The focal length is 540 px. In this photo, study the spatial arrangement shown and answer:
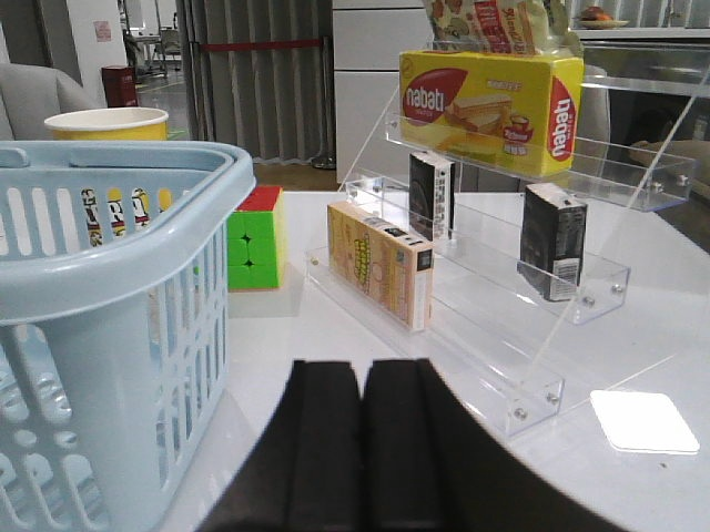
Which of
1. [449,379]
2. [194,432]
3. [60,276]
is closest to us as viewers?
[60,276]

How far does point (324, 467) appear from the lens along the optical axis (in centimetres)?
8.1

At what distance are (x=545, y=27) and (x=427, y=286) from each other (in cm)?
24.3

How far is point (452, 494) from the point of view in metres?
0.075

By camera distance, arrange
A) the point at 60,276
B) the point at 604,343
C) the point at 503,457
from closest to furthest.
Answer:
the point at 503,457
the point at 60,276
the point at 604,343

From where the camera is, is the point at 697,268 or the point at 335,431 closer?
the point at 335,431

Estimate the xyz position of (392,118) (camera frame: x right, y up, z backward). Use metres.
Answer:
(0.045, 0.148, -0.600)

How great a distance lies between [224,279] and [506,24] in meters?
0.333

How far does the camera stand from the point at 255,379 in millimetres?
447

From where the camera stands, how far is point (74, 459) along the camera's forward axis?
0.265m

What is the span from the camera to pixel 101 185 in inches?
15.86

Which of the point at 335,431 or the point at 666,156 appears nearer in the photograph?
the point at 335,431

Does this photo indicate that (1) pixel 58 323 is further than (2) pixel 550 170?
No

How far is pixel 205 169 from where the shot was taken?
39.2cm

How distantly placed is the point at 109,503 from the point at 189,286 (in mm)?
116

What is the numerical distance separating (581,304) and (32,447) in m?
0.326

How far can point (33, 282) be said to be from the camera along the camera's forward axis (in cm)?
19.6

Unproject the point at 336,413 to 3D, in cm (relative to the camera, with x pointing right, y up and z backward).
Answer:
(-0.3, -2.8, -9.4)

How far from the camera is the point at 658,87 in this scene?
1.378 ft

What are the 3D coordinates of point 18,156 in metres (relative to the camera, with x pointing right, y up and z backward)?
(-0.244, 0.071, -0.404)

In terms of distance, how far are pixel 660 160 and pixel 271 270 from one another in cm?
36.9

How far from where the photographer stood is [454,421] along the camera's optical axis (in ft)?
0.295

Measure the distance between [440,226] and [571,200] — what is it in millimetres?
144
